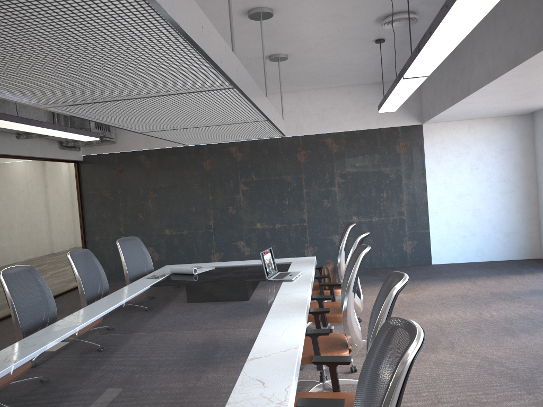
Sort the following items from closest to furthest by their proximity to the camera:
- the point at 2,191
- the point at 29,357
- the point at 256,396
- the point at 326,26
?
1. the point at 256,396
2. the point at 29,357
3. the point at 326,26
4. the point at 2,191

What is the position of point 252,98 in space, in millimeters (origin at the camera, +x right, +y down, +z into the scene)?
(-145, -783, 3516)

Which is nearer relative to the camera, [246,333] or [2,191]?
[246,333]

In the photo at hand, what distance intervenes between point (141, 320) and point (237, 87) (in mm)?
1804

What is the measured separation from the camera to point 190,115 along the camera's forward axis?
4.06m

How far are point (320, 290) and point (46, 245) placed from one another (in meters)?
5.33

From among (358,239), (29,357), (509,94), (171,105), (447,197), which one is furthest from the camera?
(447,197)

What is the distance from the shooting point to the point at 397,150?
8.51m

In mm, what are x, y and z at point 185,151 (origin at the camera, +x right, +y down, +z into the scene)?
(-1648, -989, 8992)

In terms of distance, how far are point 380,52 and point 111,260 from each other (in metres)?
6.42

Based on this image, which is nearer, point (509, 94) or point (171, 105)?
point (171, 105)

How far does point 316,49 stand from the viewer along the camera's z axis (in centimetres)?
604

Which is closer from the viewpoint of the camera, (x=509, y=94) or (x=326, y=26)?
(x=326, y=26)

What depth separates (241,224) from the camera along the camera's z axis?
8.92 meters

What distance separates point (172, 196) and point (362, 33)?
4991 millimetres

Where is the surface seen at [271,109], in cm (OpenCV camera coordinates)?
(0, -95, 474)

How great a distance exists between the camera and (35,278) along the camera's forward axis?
3.90m

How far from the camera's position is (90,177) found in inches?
364

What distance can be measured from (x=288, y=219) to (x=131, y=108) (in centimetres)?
553

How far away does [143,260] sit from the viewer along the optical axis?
18.9ft

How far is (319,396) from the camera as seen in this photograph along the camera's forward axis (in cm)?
261

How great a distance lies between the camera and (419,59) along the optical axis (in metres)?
3.30

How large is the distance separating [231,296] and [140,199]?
5699mm
